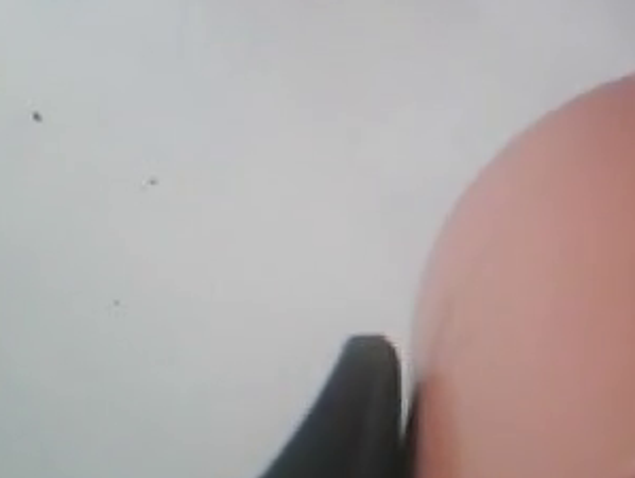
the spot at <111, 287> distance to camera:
0.252 m
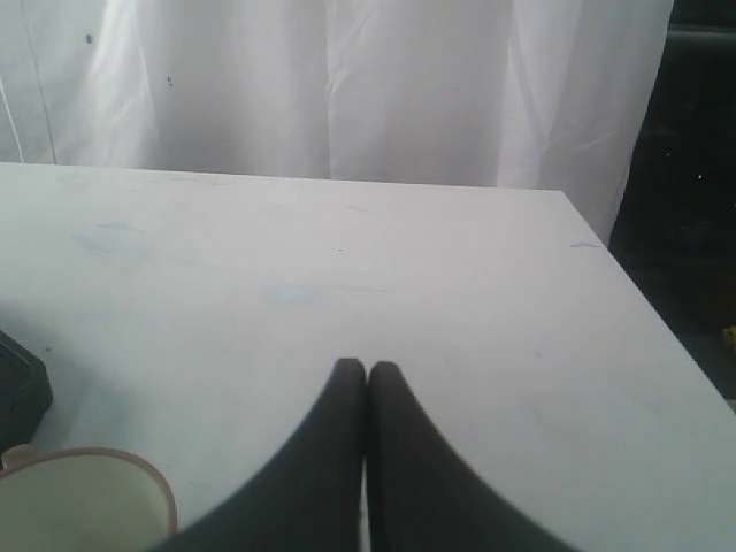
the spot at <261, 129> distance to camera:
0.753 m
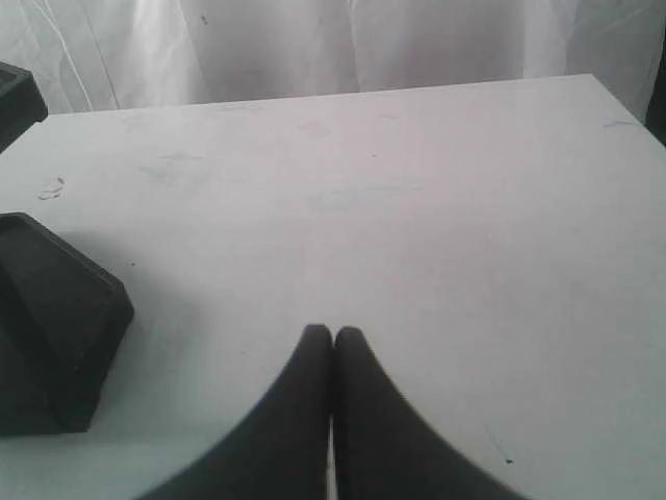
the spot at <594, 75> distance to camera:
0.683 m
